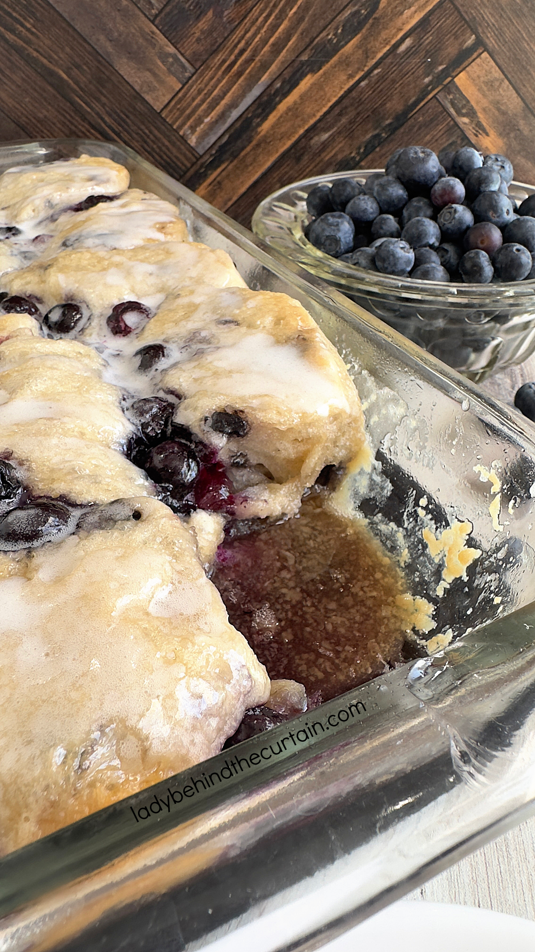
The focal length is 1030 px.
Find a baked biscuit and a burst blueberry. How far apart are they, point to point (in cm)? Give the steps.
Baked biscuit: at (257, 390), depth: about 27.7 cm
Burst blueberry: at (173, 465), depth: about 26.6 cm
Offset across the image: about 3.0 cm
Depth offset = 27.7 - 26.6 = 1.1 cm
Straight-line distance = sqrt(offset across the image^2 + depth offset^2) = sqrt(3.0^2 + 1.1^2) = 3.2 cm
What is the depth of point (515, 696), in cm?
18.2
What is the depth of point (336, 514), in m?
0.297
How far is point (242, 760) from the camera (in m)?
0.172
